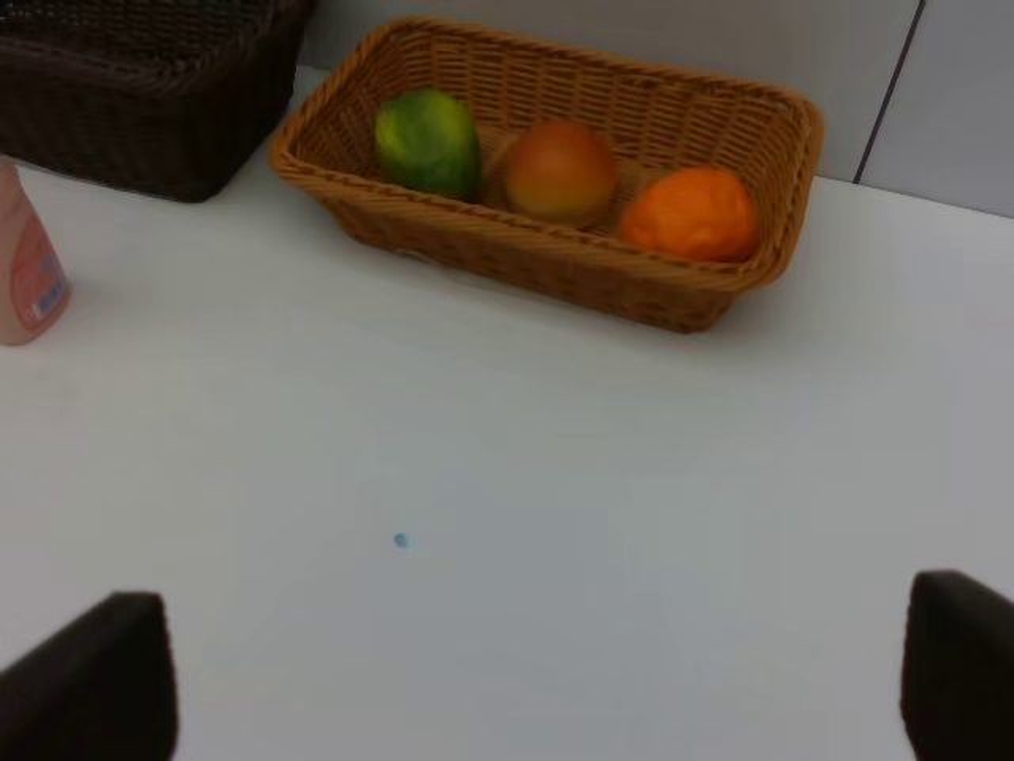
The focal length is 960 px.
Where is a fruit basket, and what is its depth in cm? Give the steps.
Position in the image: (547, 267)
Opposite edges: (302, 105), (800, 227)
Size in pixels = √((800 - 302)² + (227 - 105)²) = 513 px
Physical size ≈ 28.1 cm
Distance = focal length × physical size / size in pixels = 960 × 28.1 / 513 = 52.6 cm
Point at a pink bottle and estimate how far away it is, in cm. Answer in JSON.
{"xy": [24, 262], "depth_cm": 47.8}
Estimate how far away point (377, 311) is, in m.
0.53
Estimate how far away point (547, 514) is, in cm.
45.1
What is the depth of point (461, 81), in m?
0.62
